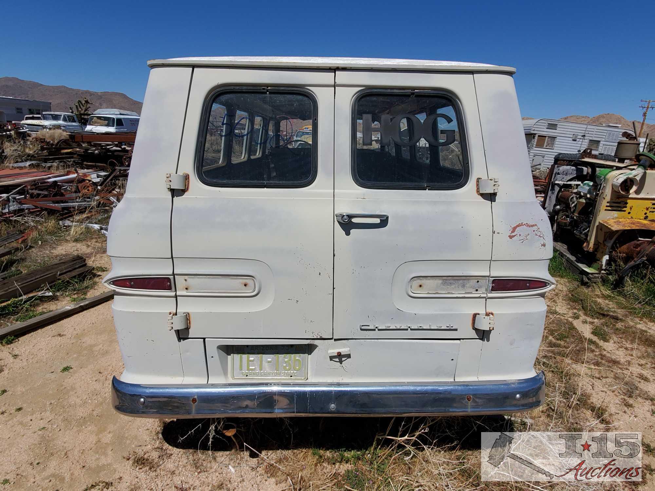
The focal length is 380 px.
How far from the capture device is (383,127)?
2.09 meters

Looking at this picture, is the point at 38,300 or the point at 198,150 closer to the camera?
the point at 198,150

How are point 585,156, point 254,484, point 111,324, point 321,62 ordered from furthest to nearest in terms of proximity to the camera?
point 585,156 > point 111,324 > point 254,484 > point 321,62

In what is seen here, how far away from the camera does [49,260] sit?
6102 mm

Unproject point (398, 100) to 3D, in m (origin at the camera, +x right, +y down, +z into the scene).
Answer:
(0.40, -0.81, 2.13)

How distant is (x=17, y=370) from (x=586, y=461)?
4.77 meters

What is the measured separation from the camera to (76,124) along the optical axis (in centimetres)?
2673

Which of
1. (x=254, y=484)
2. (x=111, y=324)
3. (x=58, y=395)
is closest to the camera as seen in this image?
(x=254, y=484)

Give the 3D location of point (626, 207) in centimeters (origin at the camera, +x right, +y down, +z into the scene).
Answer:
(433, -55, 555)

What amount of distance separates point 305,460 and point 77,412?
1.89 m

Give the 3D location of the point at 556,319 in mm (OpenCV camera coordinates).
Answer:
(2828, 912, 4746)

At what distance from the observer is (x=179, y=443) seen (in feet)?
9.03

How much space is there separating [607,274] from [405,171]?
499 cm

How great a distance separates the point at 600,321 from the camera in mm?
4699

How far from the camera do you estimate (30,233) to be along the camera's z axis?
21.8 ft

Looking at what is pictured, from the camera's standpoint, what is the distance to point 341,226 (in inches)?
80.0

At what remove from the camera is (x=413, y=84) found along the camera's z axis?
207 cm

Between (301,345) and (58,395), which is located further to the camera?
(58,395)

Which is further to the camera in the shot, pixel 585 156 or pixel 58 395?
pixel 585 156

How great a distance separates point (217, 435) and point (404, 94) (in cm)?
257

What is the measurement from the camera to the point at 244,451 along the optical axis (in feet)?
8.71

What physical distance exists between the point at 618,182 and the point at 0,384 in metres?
7.52

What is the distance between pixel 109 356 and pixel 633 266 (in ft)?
21.0
